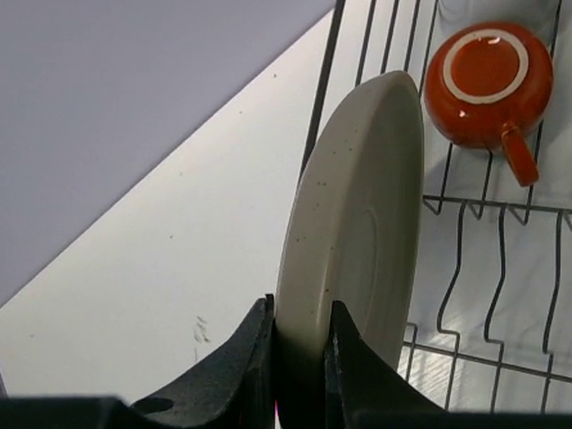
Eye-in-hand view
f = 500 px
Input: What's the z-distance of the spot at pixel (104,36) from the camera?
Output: The depth at the spot at pixel (104,36) is 0.387 metres.
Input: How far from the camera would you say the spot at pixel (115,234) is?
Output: In camera coordinates, the spot at pixel (115,234) has a depth of 0.534 metres.
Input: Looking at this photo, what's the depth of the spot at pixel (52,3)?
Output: Looking through the camera, the spot at pixel (52,3) is about 0.350 metres away.
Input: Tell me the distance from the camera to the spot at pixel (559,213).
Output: Along the camera's viewing axis, the spot at pixel (559,213) is 0.338 metres out.
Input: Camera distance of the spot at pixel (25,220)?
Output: Looking through the camera, the spot at pixel (25,220) is about 0.496 metres away.
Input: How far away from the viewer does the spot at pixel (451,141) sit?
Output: The spot at pixel (451,141) appears at a camera distance of 0.345 metres.
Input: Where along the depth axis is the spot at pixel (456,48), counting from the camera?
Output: The distance from the camera to the spot at pixel (456,48) is 0.321 metres.
